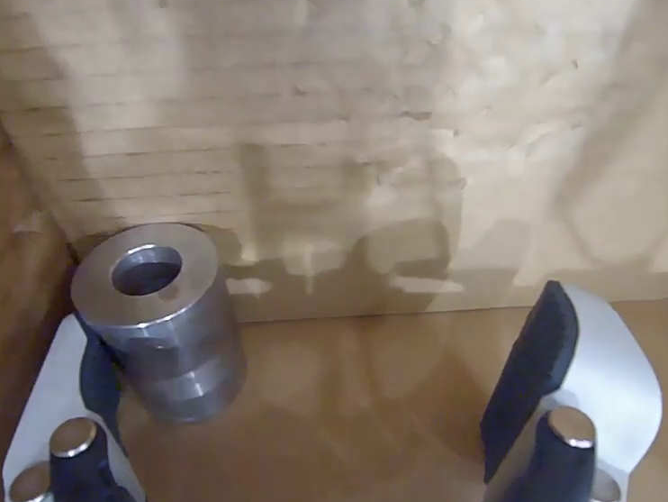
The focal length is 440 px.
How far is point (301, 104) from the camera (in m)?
0.115
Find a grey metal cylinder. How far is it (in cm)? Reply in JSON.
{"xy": [176, 335], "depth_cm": 11.7}
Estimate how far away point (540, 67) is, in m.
0.111
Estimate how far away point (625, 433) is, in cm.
7.9
